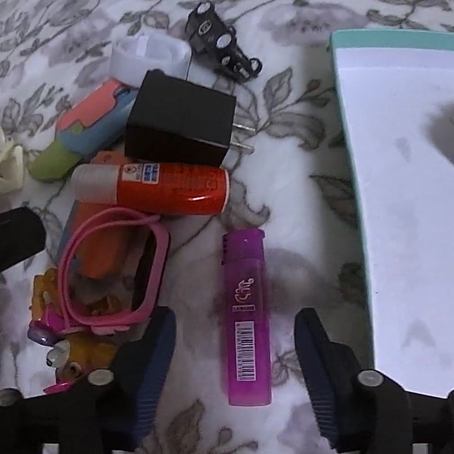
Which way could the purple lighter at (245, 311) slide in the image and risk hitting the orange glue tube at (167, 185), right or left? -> left
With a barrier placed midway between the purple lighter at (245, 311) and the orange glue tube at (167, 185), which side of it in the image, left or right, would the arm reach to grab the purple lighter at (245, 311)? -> right
